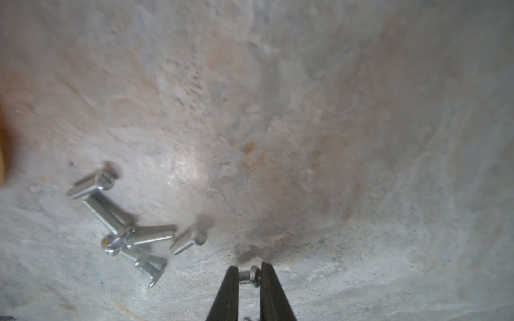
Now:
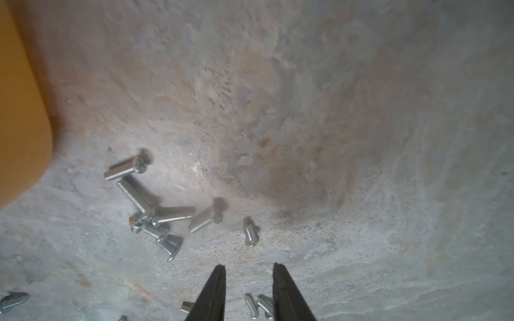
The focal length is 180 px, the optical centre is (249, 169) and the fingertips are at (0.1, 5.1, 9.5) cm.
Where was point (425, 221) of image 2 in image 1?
[454, 235]
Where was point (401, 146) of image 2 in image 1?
[421, 145]
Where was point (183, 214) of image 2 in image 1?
[162, 234]
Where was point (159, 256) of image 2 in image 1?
[143, 279]
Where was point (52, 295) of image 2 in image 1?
[38, 318]
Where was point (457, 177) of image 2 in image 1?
[496, 181]
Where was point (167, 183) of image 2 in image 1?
[141, 199]
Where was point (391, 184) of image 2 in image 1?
[410, 192]
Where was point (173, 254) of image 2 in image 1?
[155, 278]
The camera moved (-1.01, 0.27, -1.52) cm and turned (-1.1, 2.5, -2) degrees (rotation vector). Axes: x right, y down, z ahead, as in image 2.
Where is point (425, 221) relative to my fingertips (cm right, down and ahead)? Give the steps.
In image 1: (454, 235)
Lens distortion: small
Without the rotation = (454, 235) rotated by (1.1, -2.5, 2) degrees = (433, 235)
Shift in y = 235 - 221 = 14 px
Pixels from centre = 235 - 169 = 66 px
Depth = (focal length · move down - pixels from centre · move ahead) / shift = (180 · 0.27 - 66 · (-1.52)) / 14 = (48.6 - (-100.32)) / 14 = 148.92 / 14 = 10.6 cm
Right of the camera ≈ 10.4 cm
Down from the camera ≈ 2.8 cm
Offset = (right, down, depth) - fingertips = (10.4, 2.8, 10.6) - (0.1, 5.1, 9.5) = (10.3, -2.3, 1.1) cm
Between the fingers? no
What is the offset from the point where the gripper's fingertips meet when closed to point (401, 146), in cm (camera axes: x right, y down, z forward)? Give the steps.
In image 1: (421, 145)
Lens distortion: small
Without the rotation = (421, 145) rotated by (1.1, -2.5, 2) degrees = (408, 148)
Shift in x = 408 - 401 = 7 px, too small to triangulate
Estimated depth ≈ 8.6 cm
Right of the camera = (x - centre x) · depth / focal length = (401 - 249) · 8.6 / 180 = 7.3 cm
Down from the camera = (y - centre y) · depth / focal length = (146 - 169) · 8.6 / 180 = -1.1 cm
Offset = (right, down, depth) - fingertips = (7.3, -1.1, 8.6) - (0.1, 5.1, 9.5) = (7.2, -6.2, -0.9) cm
Between the fingers? no
